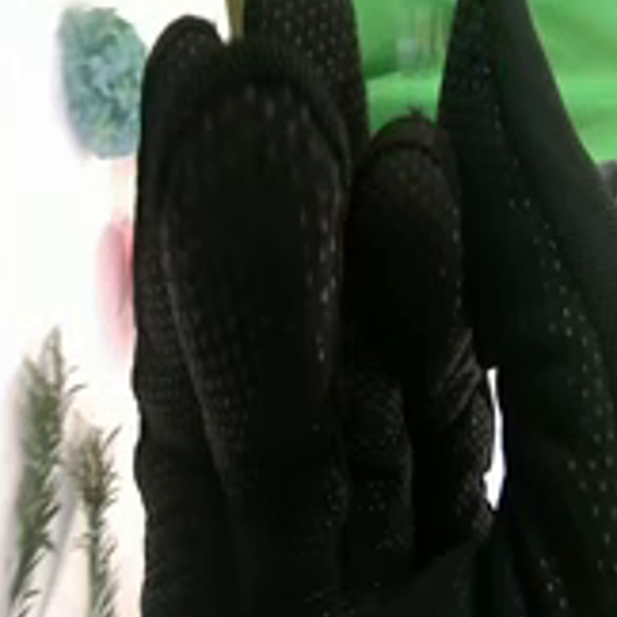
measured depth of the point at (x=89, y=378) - 23.6 cm.
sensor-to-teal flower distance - 21.6 cm.
